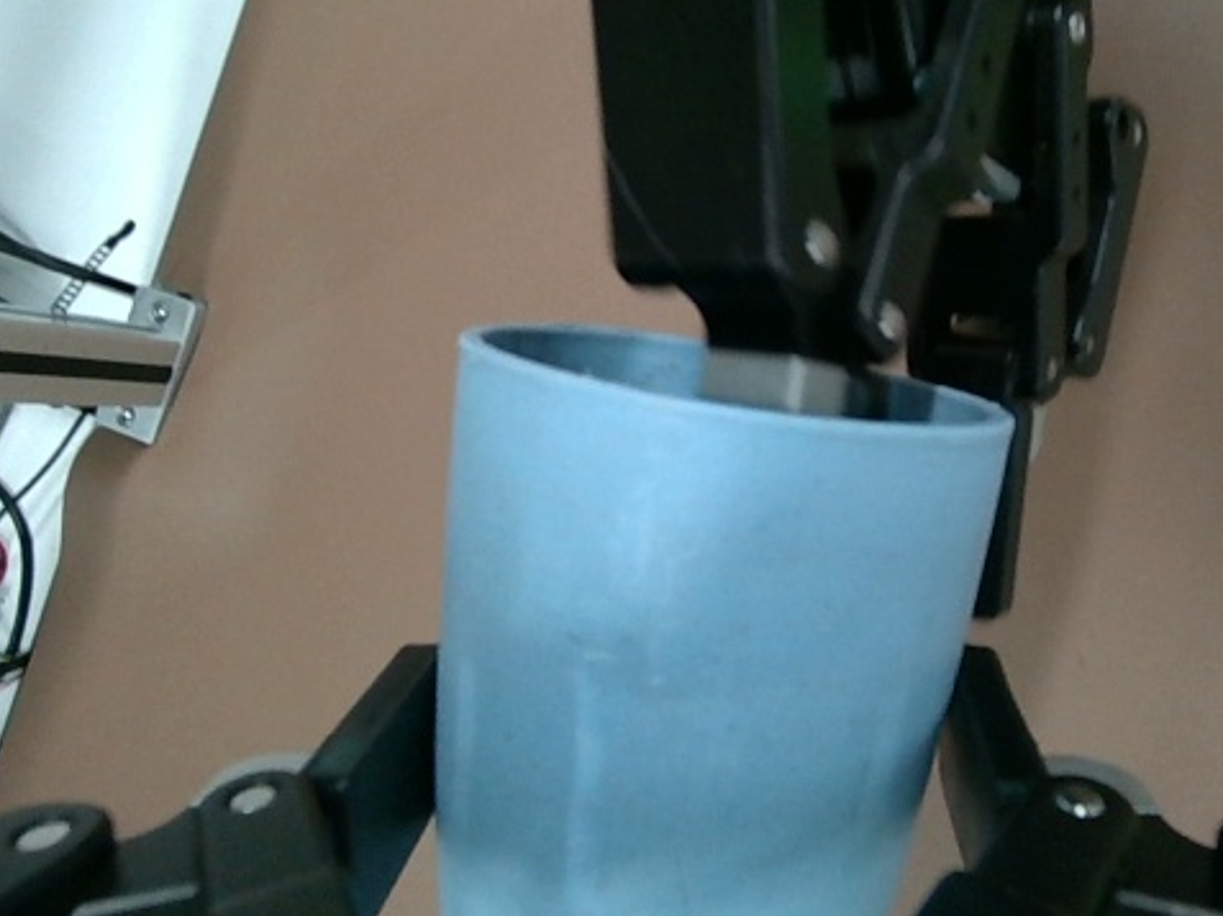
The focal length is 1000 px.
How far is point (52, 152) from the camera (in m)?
0.56
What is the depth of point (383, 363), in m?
0.50
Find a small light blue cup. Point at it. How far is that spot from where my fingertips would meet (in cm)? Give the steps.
Where the fingertips would meet: pixel (694, 720), depth ≈ 16.4 cm
Small light blue cup: pixel (711, 596), depth ≈ 10.7 cm
Forward = object depth − fingertip depth = 10.7 − 16.4 = -5.7 cm
Right of the fingertips ≈ 0.5 cm
Down from the fingertips ≈ -3.5 cm
Distance = √(forward² + right² + down²) = √((-5.7)² + 0.5² + (-3.5)²) = 6.7 cm
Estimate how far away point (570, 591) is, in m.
0.11
